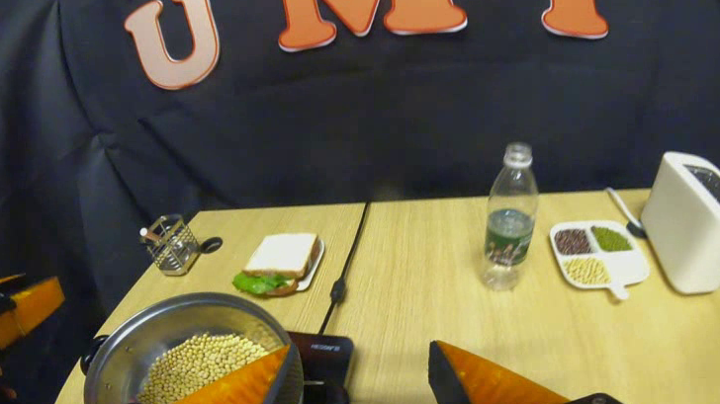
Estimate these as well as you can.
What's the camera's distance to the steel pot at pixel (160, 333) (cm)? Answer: 31.6 cm
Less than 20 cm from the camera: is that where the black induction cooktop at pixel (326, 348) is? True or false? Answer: false
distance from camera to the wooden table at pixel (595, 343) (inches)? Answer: 9.6 in
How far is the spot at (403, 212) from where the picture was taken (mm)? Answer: 562 mm
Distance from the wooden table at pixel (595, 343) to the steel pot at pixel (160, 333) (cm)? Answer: 52.7 cm
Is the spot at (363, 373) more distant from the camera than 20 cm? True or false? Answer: true
